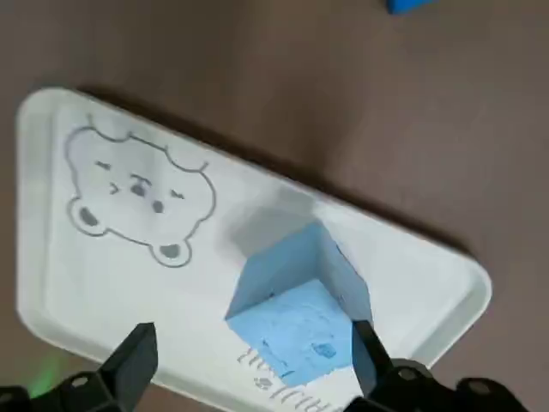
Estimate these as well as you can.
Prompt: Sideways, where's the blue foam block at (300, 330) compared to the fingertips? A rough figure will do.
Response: I'd say 2 cm right.

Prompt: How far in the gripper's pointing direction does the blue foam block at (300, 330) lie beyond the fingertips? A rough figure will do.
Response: The blue foam block at (300, 330) is 1 cm ahead.

